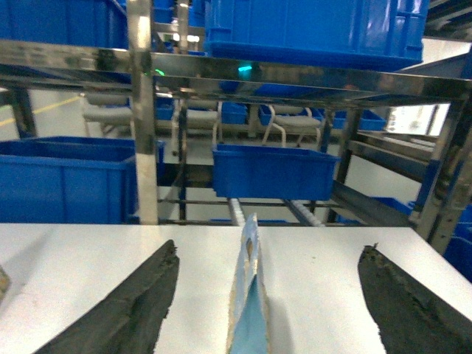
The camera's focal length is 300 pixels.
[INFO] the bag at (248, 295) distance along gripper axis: 14.9cm
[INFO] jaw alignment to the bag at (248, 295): Left by 0.4cm, then down by 20.6cm
